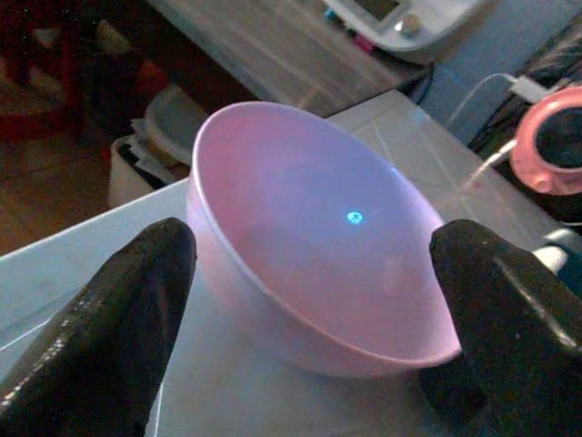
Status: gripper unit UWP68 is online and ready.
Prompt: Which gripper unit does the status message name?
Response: The status message names gripper unit UWP68.

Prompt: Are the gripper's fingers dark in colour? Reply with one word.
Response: Yes

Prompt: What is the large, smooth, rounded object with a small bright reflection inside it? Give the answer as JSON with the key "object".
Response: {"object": "bowl"}

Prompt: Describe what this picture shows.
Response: A pink bowl is tilted up on a pale surface between two dark gripper fingers, with a wooden tabletop and some clutter behind it.

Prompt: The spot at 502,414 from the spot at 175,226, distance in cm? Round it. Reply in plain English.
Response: It's about 8 centimeters.

